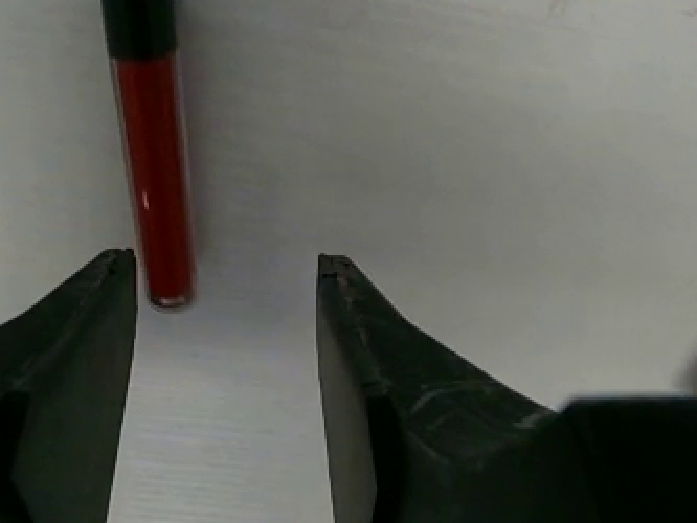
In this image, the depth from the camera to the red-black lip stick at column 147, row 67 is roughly 15.0 cm.
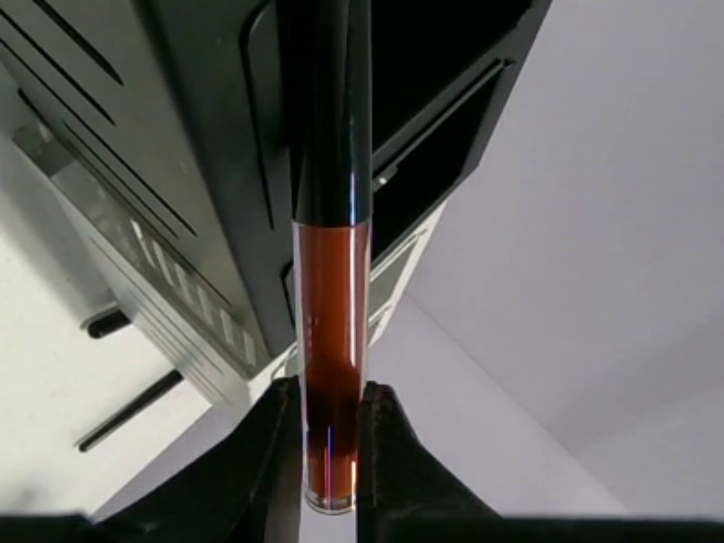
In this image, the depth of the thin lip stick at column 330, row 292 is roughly 12.7 cm.
